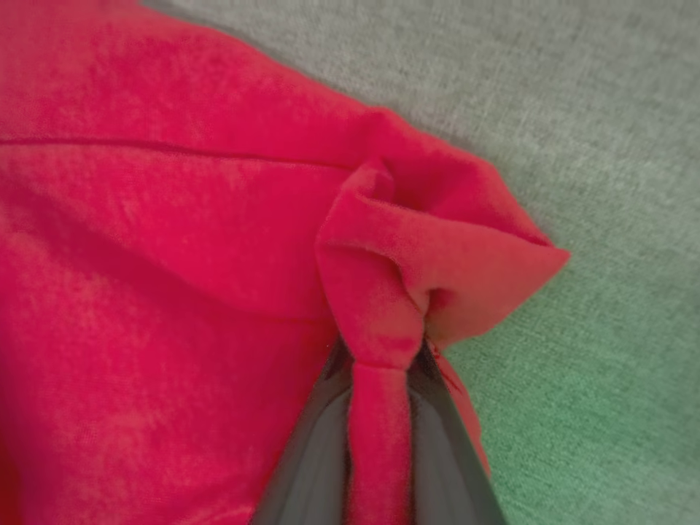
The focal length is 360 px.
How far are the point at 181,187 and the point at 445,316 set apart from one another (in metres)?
0.076

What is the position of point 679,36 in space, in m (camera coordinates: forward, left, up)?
(0.068, -0.069, 0.048)

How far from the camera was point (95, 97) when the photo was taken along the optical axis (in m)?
0.100

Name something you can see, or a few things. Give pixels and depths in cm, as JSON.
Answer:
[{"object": "garment", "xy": [150, 240], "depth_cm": 9.8}]

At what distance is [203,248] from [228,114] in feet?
0.115

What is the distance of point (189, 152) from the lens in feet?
0.323

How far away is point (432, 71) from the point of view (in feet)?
0.266

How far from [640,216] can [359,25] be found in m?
0.077

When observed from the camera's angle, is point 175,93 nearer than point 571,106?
No

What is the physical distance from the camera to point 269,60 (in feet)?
0.293

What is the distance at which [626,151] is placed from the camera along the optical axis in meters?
0.073

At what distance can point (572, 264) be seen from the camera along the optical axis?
79mm

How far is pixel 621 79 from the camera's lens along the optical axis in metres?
0.071

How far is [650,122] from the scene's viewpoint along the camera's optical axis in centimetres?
7.1

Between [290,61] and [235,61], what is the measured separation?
0.014 metres

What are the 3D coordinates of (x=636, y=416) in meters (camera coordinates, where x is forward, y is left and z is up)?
(0.080, -0.068, -0.037)
